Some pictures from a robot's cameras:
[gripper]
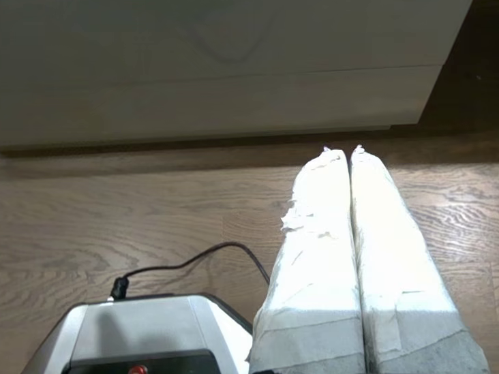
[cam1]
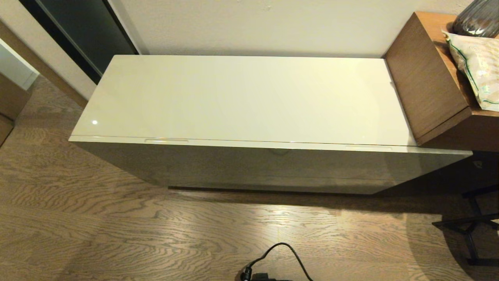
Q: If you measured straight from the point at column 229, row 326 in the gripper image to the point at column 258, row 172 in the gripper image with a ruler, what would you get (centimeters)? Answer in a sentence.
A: Measured point to point, the point at column 229, row 326 in the gripper image and the point at column 258, row 172 in the gripper image are 43 centimeters apart.
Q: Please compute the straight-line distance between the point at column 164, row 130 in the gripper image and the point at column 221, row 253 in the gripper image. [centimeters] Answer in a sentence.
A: A string stretched from the point at column 164, row 130 in the gripper image to the point at column 221, row 253 in the gripper image would measure 31 centimeters.
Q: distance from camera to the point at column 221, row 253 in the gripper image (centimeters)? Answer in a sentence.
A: The estimated depth of the point at column 221, row 253 in the gripper image from the camera is 104 centimeters.
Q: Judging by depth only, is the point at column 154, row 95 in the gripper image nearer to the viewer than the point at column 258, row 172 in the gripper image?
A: Yes.
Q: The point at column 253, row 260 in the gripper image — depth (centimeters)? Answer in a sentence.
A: Measured from the camera, the point at column 253, row 260 in the gripper image is 102 centimeters away.
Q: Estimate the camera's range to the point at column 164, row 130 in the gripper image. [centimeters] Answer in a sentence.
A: The z-distance from the camera to the point at column 164, row 130 in the gripper image is 100 centimeters.
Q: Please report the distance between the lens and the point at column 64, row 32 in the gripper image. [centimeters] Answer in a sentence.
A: The distance from the camera to the point at column 64, row 32 in the gripper image comes out to 64 centimeters.
